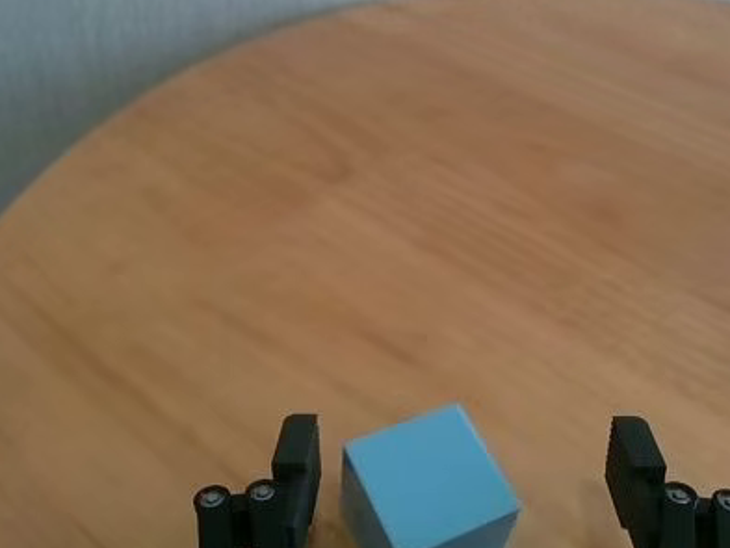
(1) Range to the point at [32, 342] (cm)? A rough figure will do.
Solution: 23
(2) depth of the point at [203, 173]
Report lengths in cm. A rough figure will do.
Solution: 29
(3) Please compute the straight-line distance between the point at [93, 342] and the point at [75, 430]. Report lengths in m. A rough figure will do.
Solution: 0.03
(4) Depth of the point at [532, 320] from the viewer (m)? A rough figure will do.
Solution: 0.24
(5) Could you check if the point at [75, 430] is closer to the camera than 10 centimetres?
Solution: no
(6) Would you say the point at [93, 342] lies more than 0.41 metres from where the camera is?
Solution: no
